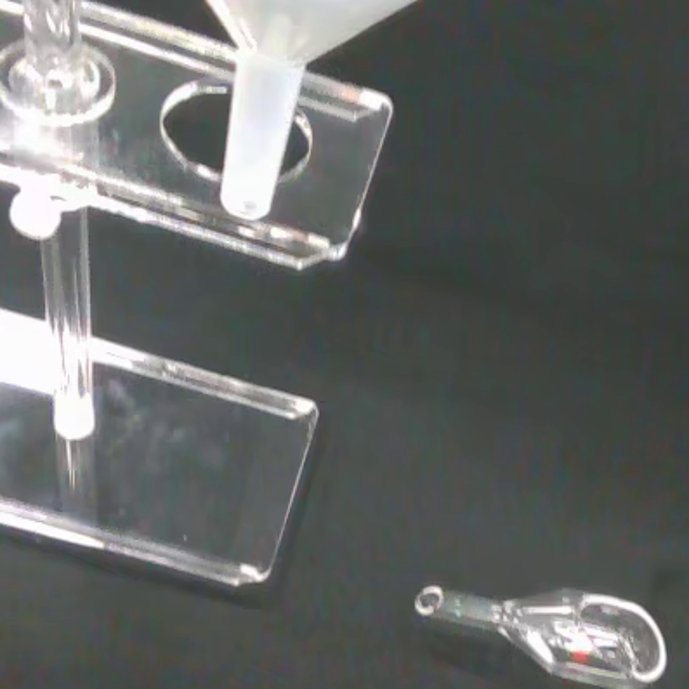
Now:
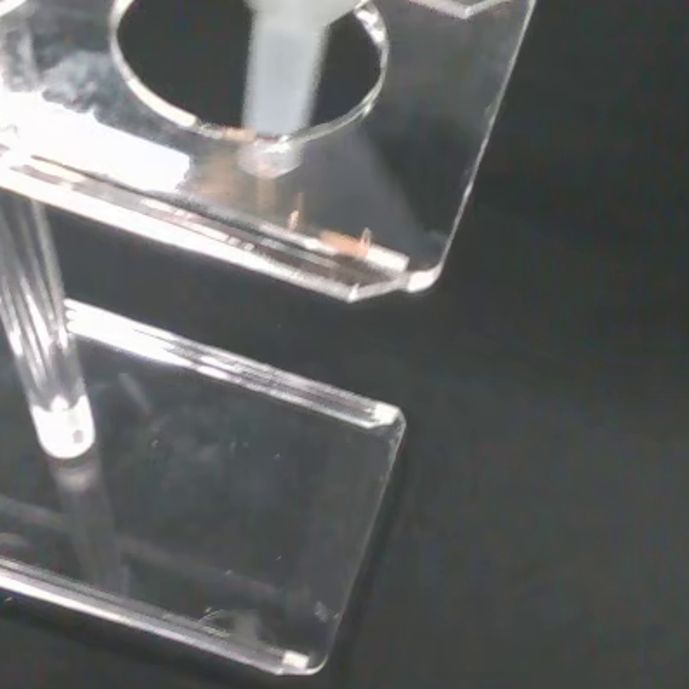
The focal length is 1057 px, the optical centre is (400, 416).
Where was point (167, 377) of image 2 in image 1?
[144, 384]
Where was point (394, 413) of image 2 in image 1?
[311, 406]
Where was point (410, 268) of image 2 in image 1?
[331, 244]
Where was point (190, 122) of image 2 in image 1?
[206, 173]
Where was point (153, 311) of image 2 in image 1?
[129, 340]
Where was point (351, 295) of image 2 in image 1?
[298, 265]
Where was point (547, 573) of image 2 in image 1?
[425, 513]
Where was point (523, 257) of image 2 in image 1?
[399, 302]
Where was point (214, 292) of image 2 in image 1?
[173, 327]
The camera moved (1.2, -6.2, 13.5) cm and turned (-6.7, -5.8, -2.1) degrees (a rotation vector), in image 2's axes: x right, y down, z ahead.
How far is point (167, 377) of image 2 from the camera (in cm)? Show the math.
Match in image 1: (144, 384)
Lens distortion: small
Corrected for the turn = (144, 384) rotated by (6.7, 5.8, 2.1) degrees = (256, 254)
Shift in y = 254 - 377 = -123 px
Pixels from centre = 254 - 416 = -162 px
Depth = (focal length × move down - pixels from centre × move ahead) / shift = (1057 × (-6.2) - (-162) × 13.5) / (-123) = (-6553.4 - (-2187)) / (-123) = -4366.4 / (-123) = 35.5 cm
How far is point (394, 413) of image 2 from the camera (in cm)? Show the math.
Match in image 1: (311, 406)
Lens distortion: small
Corrected for the turn = (311, 406) rotated by (6.7, 5.8, 2.1) degrees = (421, 281)
Shift in y = 281 - 413 = -132 px
Pixels from centre = 281 - 416 = -135 px
Depth = (focal length × move down - pixels from centre × move ahead) / shift = (1057 × (-6.2) - (-135) × 13.5) / (-132) = (-6553.4 - (-1822.5)) / (-132) = -4730.9 / (-132) = 35.8 cm
